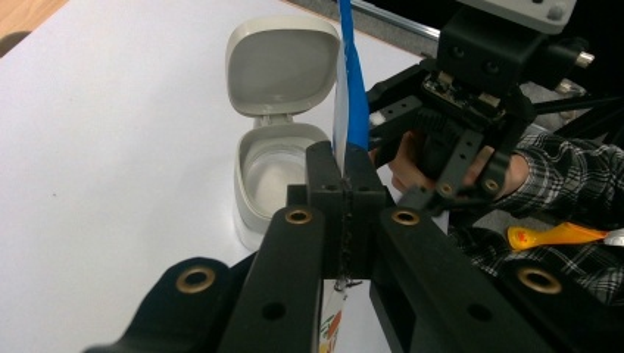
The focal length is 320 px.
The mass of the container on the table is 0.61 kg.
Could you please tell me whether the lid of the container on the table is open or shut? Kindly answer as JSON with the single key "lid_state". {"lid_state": "open"}
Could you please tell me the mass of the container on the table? The container on the table has a mass of 0.61 kg.
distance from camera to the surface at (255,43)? 182 millimetres
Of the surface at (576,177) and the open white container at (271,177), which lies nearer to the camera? The open white container at (271,177)
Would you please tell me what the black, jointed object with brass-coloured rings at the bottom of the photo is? It is a gripper, holding something thin between its jaws.
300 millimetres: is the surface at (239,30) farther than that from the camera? No
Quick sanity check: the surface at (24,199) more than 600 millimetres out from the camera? No
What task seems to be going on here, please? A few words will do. Handling a thin packet near a container
